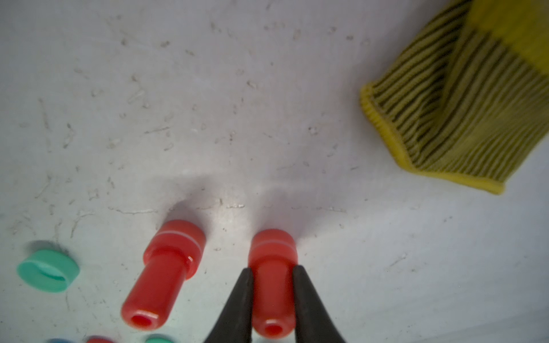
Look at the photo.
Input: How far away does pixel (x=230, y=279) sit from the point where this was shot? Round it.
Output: 5 in
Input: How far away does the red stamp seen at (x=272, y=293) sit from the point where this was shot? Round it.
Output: 3 in
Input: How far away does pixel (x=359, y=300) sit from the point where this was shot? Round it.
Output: 5 in
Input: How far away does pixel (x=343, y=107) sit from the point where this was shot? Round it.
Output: 3 in
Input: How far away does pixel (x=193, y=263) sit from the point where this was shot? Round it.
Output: 4 in
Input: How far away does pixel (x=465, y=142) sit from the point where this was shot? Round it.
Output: 3 in
